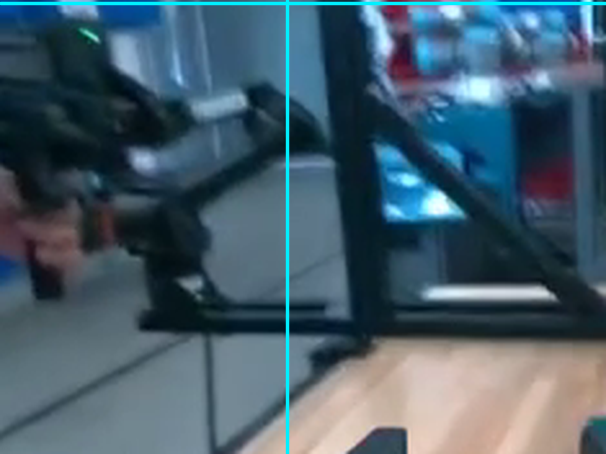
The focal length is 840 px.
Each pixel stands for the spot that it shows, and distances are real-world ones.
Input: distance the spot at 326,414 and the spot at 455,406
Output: Somewhere around 102 mm.
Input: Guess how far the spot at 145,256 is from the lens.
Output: Roughly 931 mm from the viewpoint.
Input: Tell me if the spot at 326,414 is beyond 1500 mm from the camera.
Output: No.
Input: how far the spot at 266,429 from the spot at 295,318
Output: That's roughly 241 mm.
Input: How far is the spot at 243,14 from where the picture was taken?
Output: 5066 mm or so.
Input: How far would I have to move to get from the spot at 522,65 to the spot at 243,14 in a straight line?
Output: Around 2343 mm.
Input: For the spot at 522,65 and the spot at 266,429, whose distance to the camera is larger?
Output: The spot at 522,65 is deeper.
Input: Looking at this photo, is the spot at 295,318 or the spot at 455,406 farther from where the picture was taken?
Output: The spot at 295,318 sits farther back.
